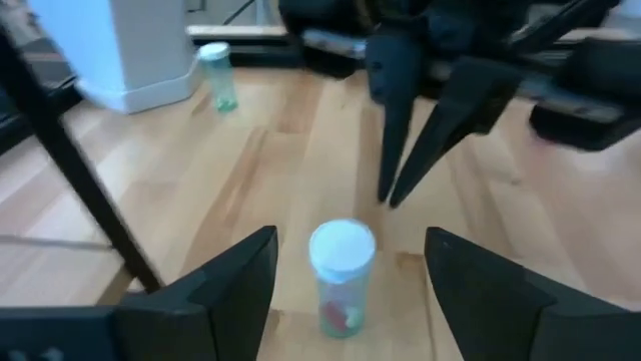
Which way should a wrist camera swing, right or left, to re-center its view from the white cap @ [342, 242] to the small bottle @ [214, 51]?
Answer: Left
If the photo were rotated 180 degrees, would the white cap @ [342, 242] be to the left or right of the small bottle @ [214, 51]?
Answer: Left
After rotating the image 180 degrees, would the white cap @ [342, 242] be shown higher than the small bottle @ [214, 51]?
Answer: Yes
